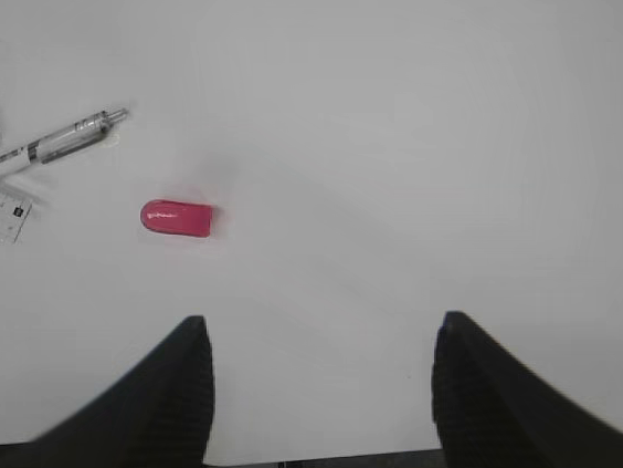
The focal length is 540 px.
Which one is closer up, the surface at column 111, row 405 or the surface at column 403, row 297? The surface at column 111, row 405.
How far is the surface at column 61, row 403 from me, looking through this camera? Approximately 35.0 centimeters.
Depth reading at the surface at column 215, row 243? Approximately 34.7 centimeters.
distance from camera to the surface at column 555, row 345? Approximately 35.2 centimeters.
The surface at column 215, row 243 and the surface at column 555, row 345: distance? Approximately 22.8 centimeters.
